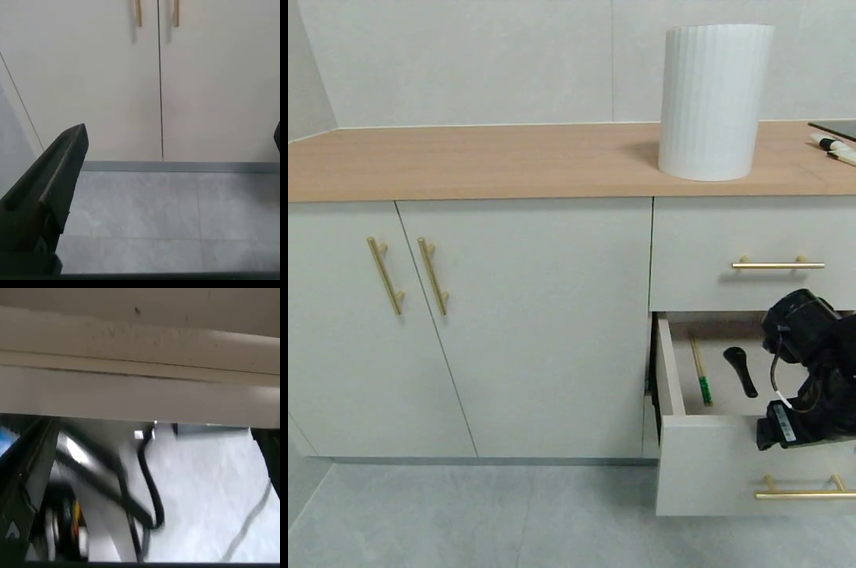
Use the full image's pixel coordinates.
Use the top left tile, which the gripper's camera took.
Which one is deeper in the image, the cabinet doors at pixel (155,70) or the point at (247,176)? The point at (247,176)
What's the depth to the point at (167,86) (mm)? Roughly 715 millimetres
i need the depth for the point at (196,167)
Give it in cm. Roughly 101.8 centimetres
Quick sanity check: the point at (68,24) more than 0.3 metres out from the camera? Yes
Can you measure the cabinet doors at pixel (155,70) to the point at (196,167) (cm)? Roughly 48.8 centimetres
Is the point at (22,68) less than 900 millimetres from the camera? Yes
